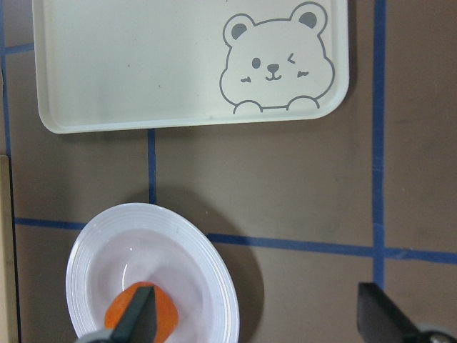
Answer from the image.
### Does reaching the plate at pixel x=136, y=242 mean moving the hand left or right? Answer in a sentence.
To reach the plate at pixel x=136, y=242, the hand has to go left.

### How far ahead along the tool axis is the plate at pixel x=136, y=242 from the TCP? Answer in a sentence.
Along the gripper's pointing direction, the plate at pixel x=136, y=242 lies ahead of the fingertips by 8.5in.

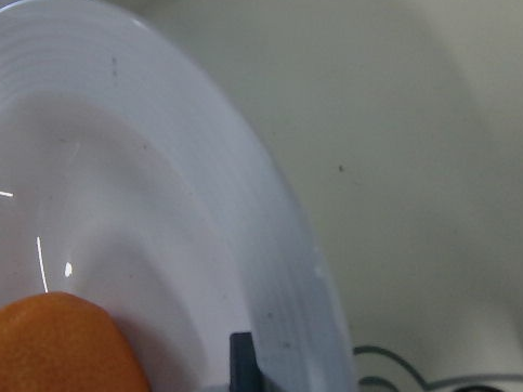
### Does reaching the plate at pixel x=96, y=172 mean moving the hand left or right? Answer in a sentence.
To reach the plate at pixel x=96, y=172, the hand has to go left.

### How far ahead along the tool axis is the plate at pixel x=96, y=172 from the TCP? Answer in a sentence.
Along the gripper's pointing direction, the plate at pixel x=96, y=172 lies ahead of the fingertips by 1.2in.

